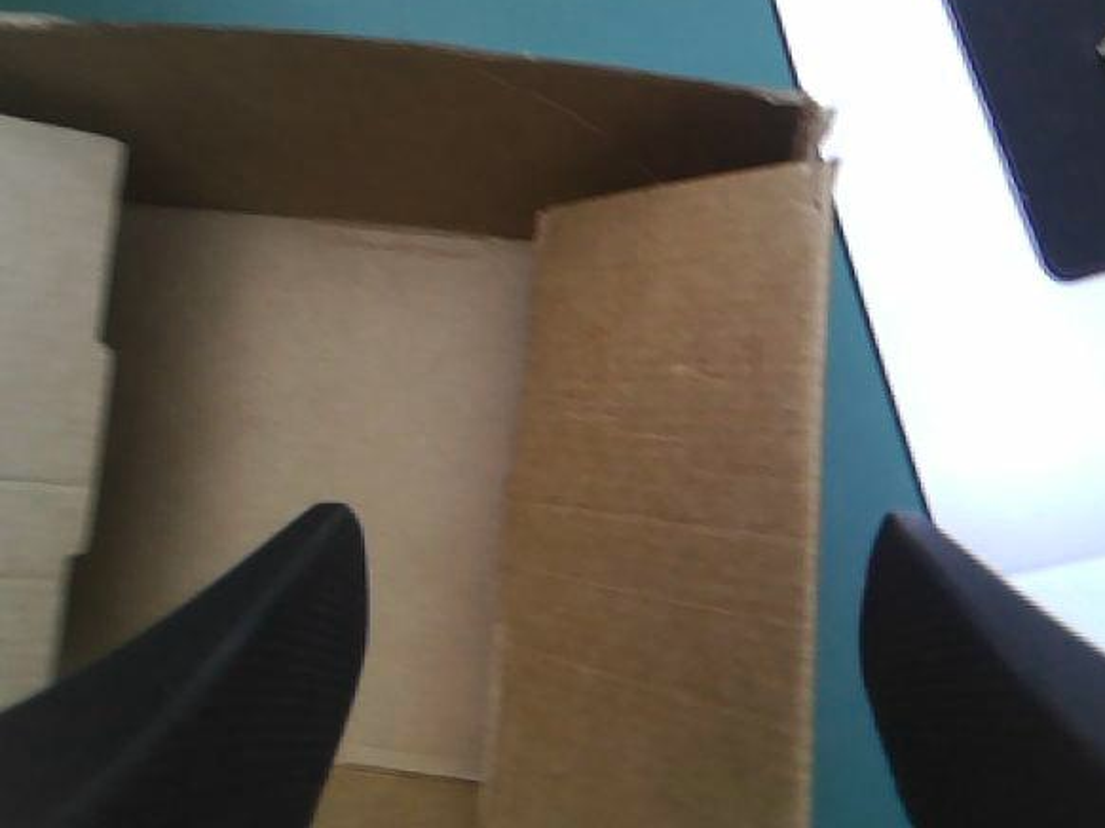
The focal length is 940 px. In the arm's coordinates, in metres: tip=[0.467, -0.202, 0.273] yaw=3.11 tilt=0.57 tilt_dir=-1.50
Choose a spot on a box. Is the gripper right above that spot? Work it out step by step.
Box: pixel (496, 304)
Spot straight below the gripper: (644, 539)
Error right in the picture ≈ -0.051 m
Error up in the picture ≈ 0.078 m
Picture right, in the arm's axes = (cos(yaw), sin(yaw)) = (cos(3.11), sin(3.11)) = (-1.000, 0.032)
Picture up, in the arm's axes = (-sin(yaw), cos(yaw)) = (-0.032, -1.000)
Move = error right * picture right + error up * picture up = -0.051 * (-1.000, 0.032) + 0.078 * (-0.032, -1.000) = (0.049, -0.080) m
New position = tip + move = (0.467, -0.202) + (0.049, -0.080) = (0.516, -0.282) m
Distance to move = sqrt(0.049^2 + (-0.080)^2) = 0.094 m
Lined up (within 0.02 m)? 0.094 >= 0.02, so no
